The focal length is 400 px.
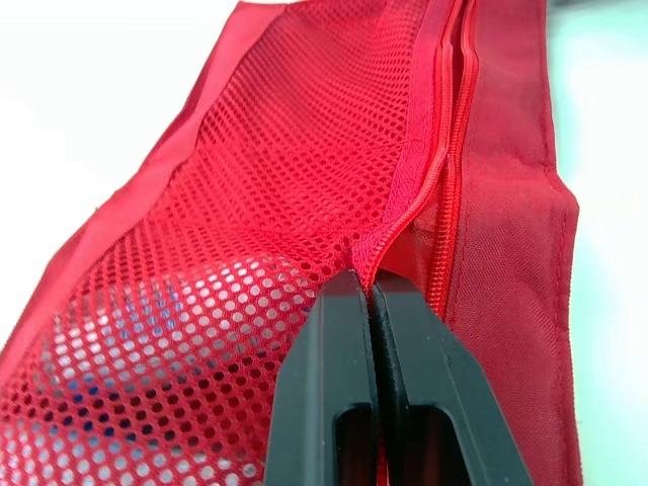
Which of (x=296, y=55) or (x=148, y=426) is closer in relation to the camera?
(x=148, y=426)

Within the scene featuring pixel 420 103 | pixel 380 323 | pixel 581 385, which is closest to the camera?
pixel 380 323

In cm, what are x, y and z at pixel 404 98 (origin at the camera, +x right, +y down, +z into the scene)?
(2.9, -5.3, 14.4)

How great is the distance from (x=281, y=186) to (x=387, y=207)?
4.0 cm

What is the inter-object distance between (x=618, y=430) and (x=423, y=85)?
0.384ft

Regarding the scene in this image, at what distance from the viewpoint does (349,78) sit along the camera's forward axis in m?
0.167

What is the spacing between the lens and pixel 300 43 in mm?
184

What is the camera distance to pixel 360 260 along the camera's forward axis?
0.097 metres

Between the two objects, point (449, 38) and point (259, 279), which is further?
point (449, 38)

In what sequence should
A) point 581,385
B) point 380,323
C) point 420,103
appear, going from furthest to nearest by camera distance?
1. point 420,103
2. point 581,385
3. point 380,323

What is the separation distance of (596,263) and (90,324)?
0.471ft

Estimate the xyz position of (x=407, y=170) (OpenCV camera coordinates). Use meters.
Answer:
(0.025, -0.023, 0.123)

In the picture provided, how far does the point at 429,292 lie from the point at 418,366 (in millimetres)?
43

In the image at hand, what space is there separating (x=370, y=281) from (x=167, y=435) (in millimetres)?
56

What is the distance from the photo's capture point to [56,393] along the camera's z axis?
0.093 m

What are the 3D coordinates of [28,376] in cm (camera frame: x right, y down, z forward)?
(-7.3, 3.2, 9.7)

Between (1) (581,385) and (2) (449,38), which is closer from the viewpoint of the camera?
(1) (581,385)

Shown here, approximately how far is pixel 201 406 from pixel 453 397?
0.059 metres

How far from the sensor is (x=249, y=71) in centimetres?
17.2

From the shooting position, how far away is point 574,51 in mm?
183

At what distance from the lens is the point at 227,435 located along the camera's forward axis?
3.37 inches

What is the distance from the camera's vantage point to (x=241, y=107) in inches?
6.35

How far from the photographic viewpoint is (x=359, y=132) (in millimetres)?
145
